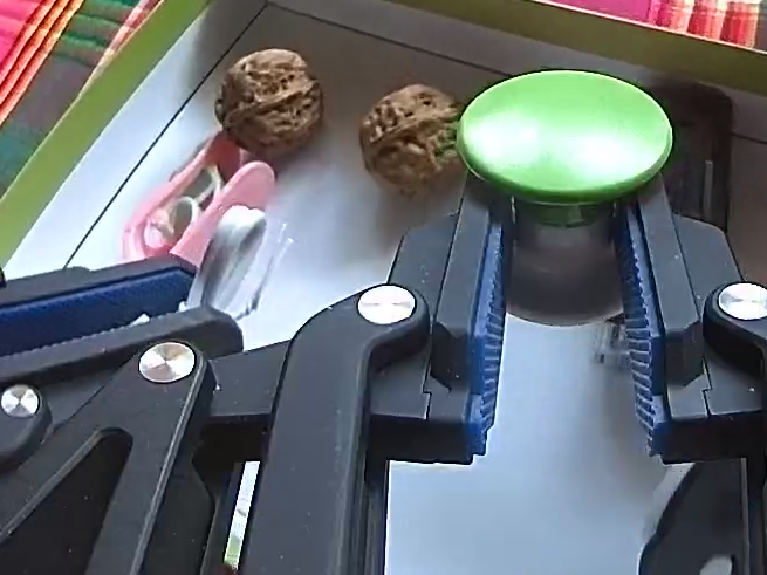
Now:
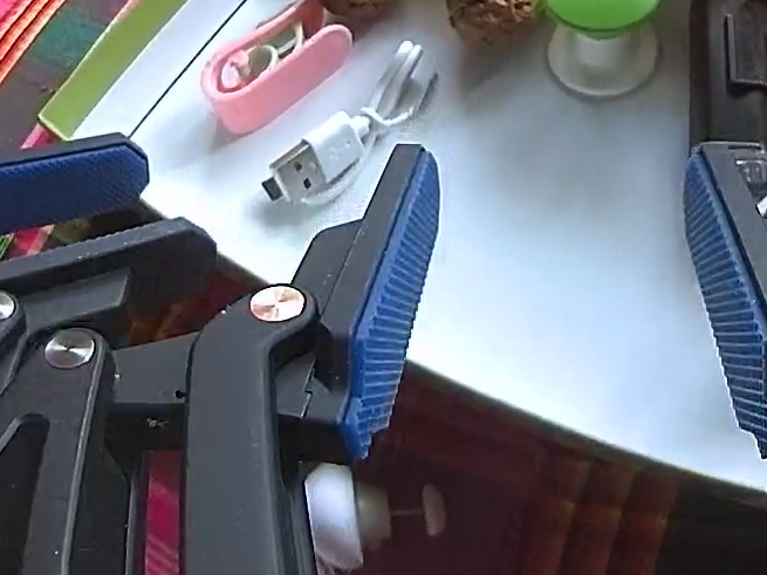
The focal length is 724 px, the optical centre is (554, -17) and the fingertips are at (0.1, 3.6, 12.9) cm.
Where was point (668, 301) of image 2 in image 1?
[604, 513]
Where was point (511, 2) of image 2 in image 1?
[428, 149]
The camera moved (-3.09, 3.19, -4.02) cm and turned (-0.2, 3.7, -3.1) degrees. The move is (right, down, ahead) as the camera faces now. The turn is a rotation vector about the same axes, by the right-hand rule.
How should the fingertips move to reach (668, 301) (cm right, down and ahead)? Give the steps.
In image 1: (604, 513)
Lens distortion: too large to triangulate
Estimated depth ≈ 16.3 cm
Right of the camera ≈ 2.8 cm
Down from the camera ≈ 7.8 cm
Offset = (right, down, depth) - fingertips = (2.8, 7.8, 16.3) - (0.1, 3.6, 12.9) = (2.7, 4.2, 3.4) cm
Between the fingers? no
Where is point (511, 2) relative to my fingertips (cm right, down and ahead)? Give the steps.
In image 1: (428, 149)
Lens distortion: small
With the camera's turn undone = (428, 149) rotated by (0.2, -3.7, 3.1) degrees = (370, 140)
Parallax in x = 370 - 511 = -141 px
Pixels from centre = 370 - 554 = -184 px
Depth = (focal length * move right - pixels from centre * move ahead) / parallax = (724 * (-3.09) - (-184) * (-4.02)) / (-141) = (-2237.16 - 739.68) / (-141) = -2976.84 / (-141) = 21.1 cm
Right of the camera = (x - centre x) * depth / focal length = (511 - 554) * 21.1 / 724 = -1.3 cm
Down from the camera = (y - centre y) * depth / focal length = (2 - (-17)) * 21.1 / 724 = 0.6 cm
Offset = (right, down, depth) - fingertips = (-1.3, 0.6, 21.1) - (0.1, 3.6, 12.9) = (-1.4, -3.0, 8.2) cm
Between the fingers? no
